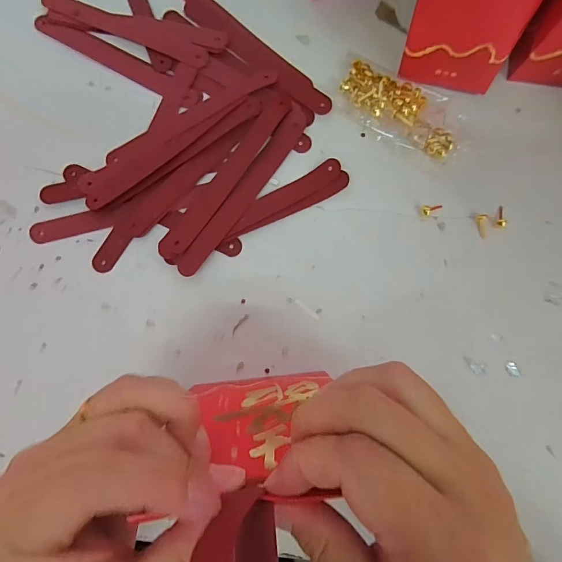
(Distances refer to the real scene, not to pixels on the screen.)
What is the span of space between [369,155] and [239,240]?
10.7cm

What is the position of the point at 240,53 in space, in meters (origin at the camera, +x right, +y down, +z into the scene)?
(-0.028, -0.161, 0.268)

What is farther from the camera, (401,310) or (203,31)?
(203,31)

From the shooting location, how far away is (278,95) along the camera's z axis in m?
0.261

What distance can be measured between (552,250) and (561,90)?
116 mm

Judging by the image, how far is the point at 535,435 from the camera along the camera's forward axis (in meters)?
0.237

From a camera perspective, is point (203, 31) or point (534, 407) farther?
point (203, 31)

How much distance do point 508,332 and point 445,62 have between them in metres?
0.179

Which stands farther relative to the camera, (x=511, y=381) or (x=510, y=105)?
(x=510, y=105)

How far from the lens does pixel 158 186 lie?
254 millimetres

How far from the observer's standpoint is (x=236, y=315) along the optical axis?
0.247 meters

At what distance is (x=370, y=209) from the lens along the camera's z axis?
0.841ft

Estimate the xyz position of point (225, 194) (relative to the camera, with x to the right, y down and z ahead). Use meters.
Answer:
(-0.037, -0.058, 0.254)

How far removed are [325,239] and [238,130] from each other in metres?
0.096

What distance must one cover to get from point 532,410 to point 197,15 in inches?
13.92

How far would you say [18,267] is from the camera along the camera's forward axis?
0.819ft

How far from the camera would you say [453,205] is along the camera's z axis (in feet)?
0.843

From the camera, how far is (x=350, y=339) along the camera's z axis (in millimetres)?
243

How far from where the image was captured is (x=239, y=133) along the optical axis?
0.259m

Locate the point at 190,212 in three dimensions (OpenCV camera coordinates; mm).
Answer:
(-60, -45, 252)

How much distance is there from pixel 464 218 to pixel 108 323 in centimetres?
24.6
